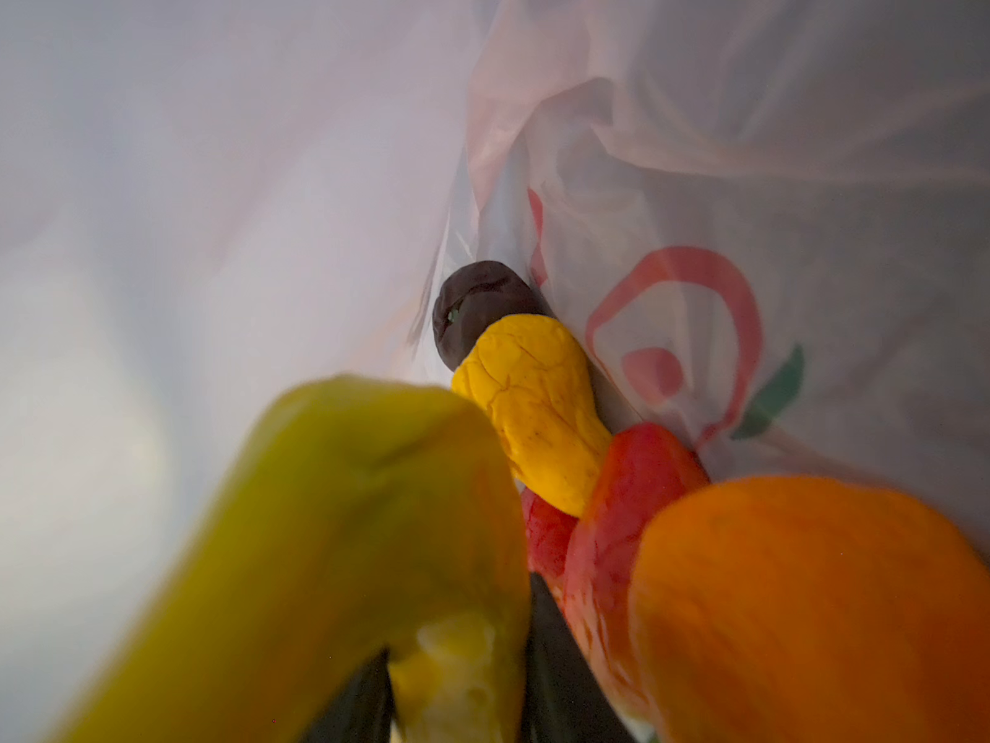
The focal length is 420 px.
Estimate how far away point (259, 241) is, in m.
0.512
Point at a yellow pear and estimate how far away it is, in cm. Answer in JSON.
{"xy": [536, 405], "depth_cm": 16.0}
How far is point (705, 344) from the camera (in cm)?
11.7
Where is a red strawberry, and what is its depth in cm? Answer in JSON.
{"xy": [627, 501], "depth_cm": 11.4}
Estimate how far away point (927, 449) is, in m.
0.073
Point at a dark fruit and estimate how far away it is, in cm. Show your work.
Location: (474, 303)
Edges: (433, 333), (523, 281)
Size in the image = sqrt((523 - 433)**2 + (333 - 281)**2) = 104 px
Physical size ~ 5.5 cm
Distance from the camera = focal length * physical size / size in the image = 420 * 5.5 / 104 = 22.2 cm
